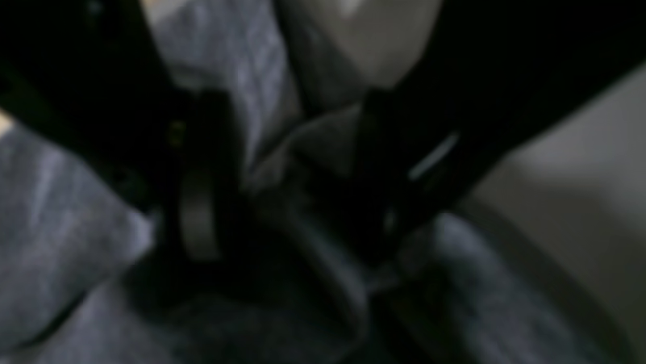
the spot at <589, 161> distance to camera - 4.2 inches
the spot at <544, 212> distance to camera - 4.1 inches
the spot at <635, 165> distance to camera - 4.1 inches
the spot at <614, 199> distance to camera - 4.0 inches
